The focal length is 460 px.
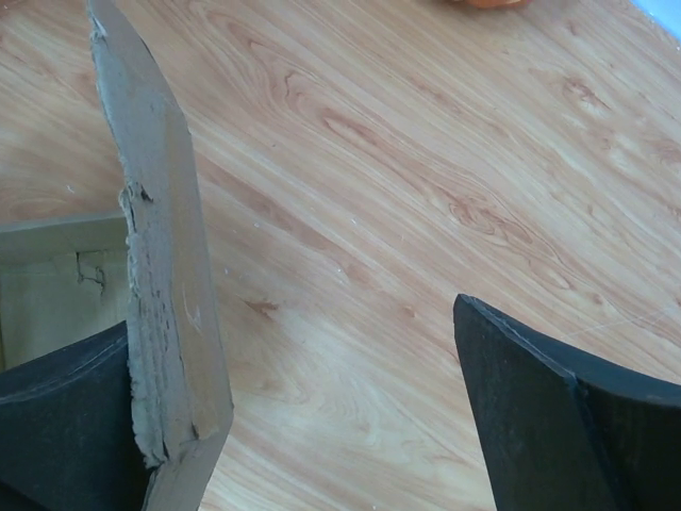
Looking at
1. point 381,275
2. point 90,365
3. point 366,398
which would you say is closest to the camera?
point 90,365

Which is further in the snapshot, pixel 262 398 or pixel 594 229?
pixel 594 229

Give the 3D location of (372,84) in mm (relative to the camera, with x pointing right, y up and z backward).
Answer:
(27, 144, -385)

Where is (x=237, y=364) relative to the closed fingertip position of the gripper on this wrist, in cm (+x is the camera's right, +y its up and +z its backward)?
(-5.9, -5.6, -15.7)

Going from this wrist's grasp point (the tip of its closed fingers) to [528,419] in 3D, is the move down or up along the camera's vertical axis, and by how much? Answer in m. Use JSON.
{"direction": "down", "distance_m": 0.017}

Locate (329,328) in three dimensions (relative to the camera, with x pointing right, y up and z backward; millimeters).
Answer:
(-8, -53, -330)

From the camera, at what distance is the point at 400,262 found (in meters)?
0.359

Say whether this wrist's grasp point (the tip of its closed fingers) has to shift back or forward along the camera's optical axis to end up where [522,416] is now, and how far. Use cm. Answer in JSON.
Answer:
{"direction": "back", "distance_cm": 5.1}

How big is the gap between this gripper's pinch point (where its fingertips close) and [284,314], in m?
0.178

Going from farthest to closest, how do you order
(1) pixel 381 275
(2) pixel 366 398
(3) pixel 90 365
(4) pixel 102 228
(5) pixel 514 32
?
(5) pixel 514 32 → (1) pixel 381 275 → (2) pixel 366 398 → (4) pixel 102 228 → (3) pixel 90 365

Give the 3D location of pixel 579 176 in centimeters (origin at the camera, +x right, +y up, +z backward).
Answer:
(22.4, 7.4, -43.2)

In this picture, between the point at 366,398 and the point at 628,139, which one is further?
the point at 628,139

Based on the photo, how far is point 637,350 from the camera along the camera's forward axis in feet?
1.341

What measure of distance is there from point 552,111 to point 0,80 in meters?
0.455

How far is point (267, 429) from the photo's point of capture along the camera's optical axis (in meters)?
0.304

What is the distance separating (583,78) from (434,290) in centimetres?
28.4

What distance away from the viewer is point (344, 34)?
0.387 m

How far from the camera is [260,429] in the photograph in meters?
0.302

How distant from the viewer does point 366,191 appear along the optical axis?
362 mm

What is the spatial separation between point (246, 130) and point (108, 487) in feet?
0.957

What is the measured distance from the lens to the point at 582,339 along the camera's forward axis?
394mm

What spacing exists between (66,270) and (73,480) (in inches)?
9.74

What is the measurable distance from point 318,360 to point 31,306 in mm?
188

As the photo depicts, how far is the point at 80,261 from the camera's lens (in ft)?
0.948

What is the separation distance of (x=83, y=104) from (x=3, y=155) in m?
0.061

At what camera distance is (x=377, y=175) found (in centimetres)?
36.8

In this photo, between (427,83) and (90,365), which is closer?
(90,365)
